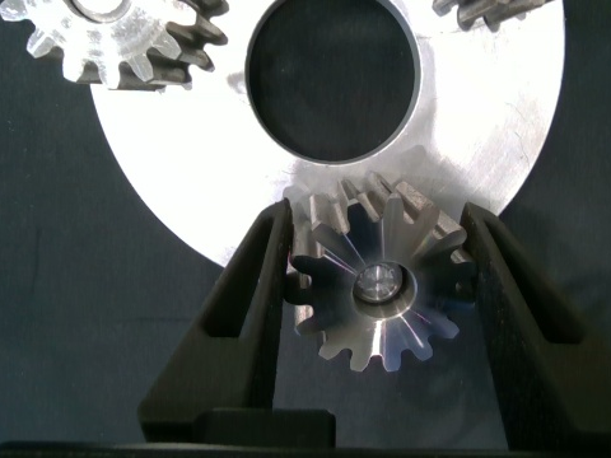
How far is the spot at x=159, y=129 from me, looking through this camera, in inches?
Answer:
About 5.1 inches.
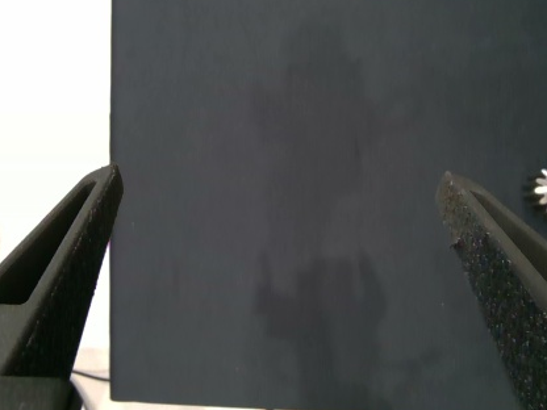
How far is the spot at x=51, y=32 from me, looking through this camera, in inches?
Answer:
About 53.8 inches.
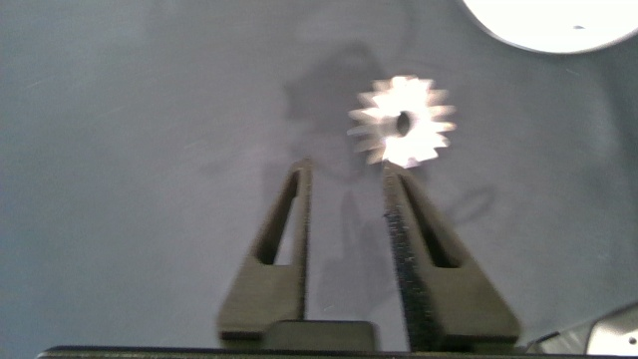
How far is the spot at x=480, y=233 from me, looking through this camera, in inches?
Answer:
About 9.0 inches.
